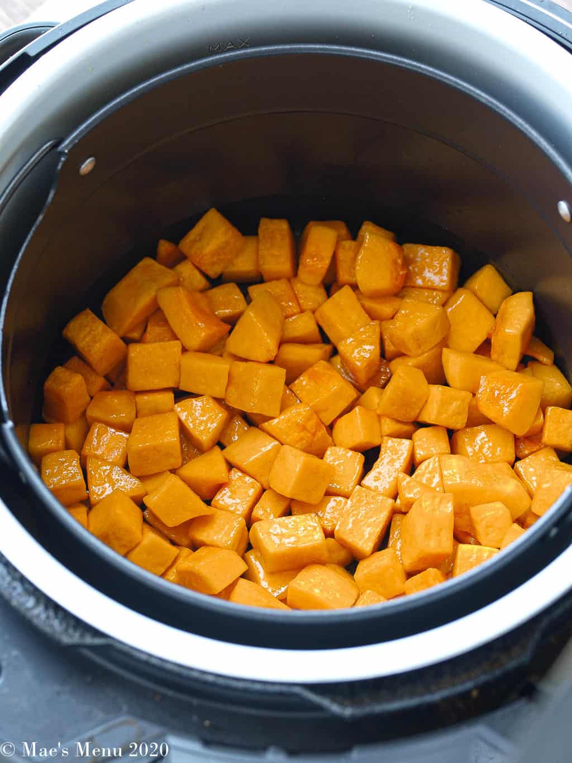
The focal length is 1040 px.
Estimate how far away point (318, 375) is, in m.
0.424
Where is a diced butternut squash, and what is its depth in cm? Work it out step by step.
Location: (427, 532)
Opposite edges: (415, 572), (439, 495)
Apparent size = sqrt((439 - 415)^2 + (572 - 495)^2) = 81 px
True size ≈ 2.9 cm
Distance from the camera = focal length * true size / apparent size = 1040 * 2.9 / 81 = 37.2 cm
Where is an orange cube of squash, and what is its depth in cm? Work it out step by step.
Location: (513, 330)
Opposite edges: (503, 365), (523, 292)
Apparent size = sqrt((523 - 503)^2 + (365 - 292)^2) = 76 px
True size ≈ 3.1 cm
Distance from the camera = focal length * true size / apparent size = 1040 * 3.1 / 76 = 42.4 cm
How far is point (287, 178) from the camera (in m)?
0.440
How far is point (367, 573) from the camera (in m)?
0.383
